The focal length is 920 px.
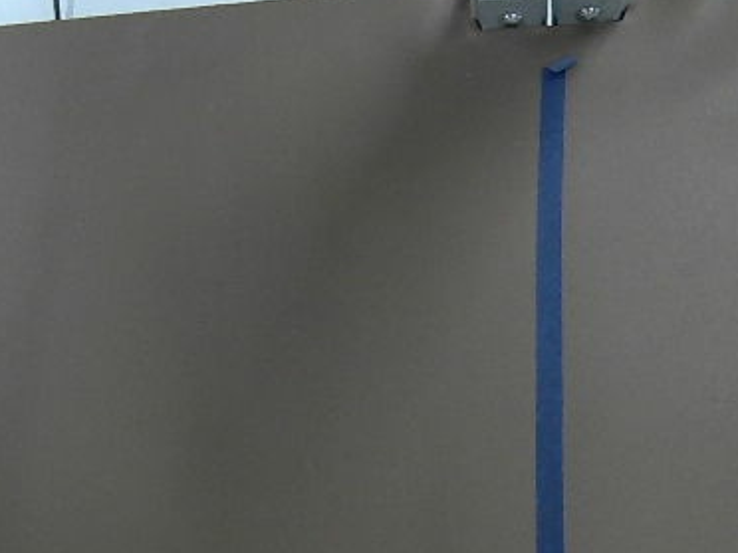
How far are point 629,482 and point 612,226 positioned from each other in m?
0.104

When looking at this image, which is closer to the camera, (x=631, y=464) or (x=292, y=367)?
(x=631, y=464)

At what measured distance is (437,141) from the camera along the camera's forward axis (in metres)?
0.414

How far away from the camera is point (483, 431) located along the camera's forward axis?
365 millimetres

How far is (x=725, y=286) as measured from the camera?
0.371 m

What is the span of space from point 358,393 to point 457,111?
0.135 meters

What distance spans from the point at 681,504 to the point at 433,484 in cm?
9.0

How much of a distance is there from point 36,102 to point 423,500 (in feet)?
0.923

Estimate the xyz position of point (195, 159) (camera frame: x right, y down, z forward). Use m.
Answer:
(-0.083, -0.056, 0.432)

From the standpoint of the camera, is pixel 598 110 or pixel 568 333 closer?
pixel 568 333

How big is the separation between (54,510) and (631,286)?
0.847ft

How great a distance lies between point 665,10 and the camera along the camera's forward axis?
16.48 inches

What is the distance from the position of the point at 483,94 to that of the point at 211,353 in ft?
0.548

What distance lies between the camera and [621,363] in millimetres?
366

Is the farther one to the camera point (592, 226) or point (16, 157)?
point (16, 157)

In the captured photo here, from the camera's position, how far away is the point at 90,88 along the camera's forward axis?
458 millimetres

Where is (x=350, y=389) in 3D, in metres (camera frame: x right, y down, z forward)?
(-0.008, 0.047, 0.379)

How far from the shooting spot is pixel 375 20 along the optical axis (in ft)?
1.451

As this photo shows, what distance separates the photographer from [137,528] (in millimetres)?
372

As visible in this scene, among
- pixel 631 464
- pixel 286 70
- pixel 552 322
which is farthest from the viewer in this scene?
pixel 286 70

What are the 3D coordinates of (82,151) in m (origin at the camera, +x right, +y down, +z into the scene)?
(-0.142, -0.062, 0.445)

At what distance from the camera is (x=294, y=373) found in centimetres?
38.6

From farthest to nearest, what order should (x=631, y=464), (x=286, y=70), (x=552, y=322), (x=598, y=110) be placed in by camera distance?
(x=286, y=70) → (x=598, y=110) → (x=552, y=322) → (x=631, y=464)
